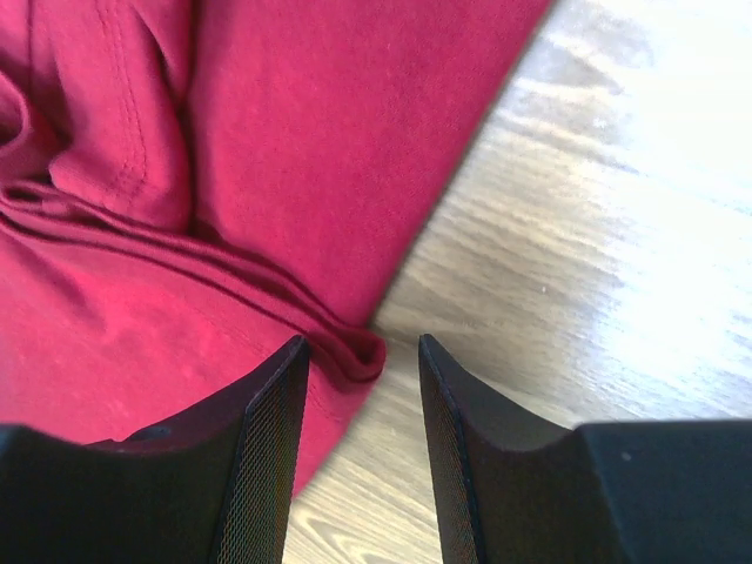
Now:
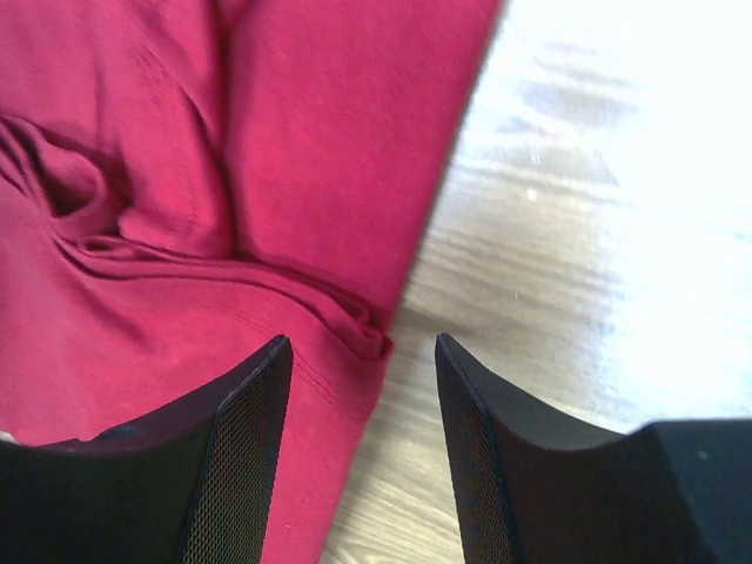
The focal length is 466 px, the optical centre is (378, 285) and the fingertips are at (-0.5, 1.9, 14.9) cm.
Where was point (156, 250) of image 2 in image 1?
[96, 210]
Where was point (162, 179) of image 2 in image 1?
[108, 121]
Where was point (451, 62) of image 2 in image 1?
out of view
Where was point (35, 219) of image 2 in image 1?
out of view
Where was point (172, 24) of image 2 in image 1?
out of view
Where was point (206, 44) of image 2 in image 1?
out of view
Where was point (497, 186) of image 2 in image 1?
[544, 151]
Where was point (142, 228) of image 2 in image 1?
[80, 181]
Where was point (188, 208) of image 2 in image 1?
[138, 163]
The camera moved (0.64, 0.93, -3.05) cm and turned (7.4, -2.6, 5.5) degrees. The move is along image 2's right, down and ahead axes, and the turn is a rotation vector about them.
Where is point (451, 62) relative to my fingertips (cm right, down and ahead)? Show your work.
In image 1: out of view, so can't triangulate
Depth ≈ 14.2 cm
Right of the camera = (x - centre x) · depth / focal length = (451 - 378) · 14.2 / 466 = 2.2 cm
Down from the camera = (y - centre y) · depth / focal length = (62 - 285) · 14.2 / 466 = -6.8 cm
Offset = (right, down, depth) - fingertips = (2.2, -6.8, 14.2) - (-0.5, 1.9, 14.9) = (2.7, -8.7, -0.7) cm
If I closed now, would that point be between the fingertips? no
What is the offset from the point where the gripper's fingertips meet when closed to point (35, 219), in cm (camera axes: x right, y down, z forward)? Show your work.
In image 1: out of view, so can't triangulate
Depth ≈ 20.8 cm
Right of the camera ≈ -15.5 cm
Down from the camera ≈ -3.0 cm
Offset = (right, down, depth) - fingertips = (-15.5, -3.0, 20.8) - (-0.5, 1.9, 14.9) = (-15.0, -4.9, 5.9) cm
If I closed now, would that point be between the fingertips? no
